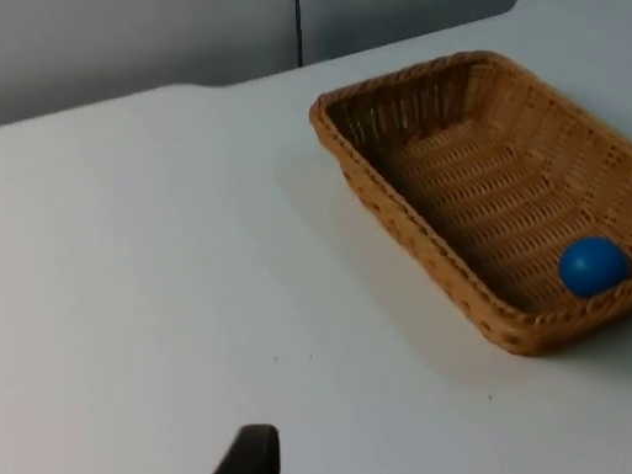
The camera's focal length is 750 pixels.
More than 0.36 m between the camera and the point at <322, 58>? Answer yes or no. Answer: yes
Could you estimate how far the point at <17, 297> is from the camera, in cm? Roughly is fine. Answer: 55 cm
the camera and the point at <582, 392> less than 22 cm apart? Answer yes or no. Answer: no
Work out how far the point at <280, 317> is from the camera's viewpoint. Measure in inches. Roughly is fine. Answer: 21 in
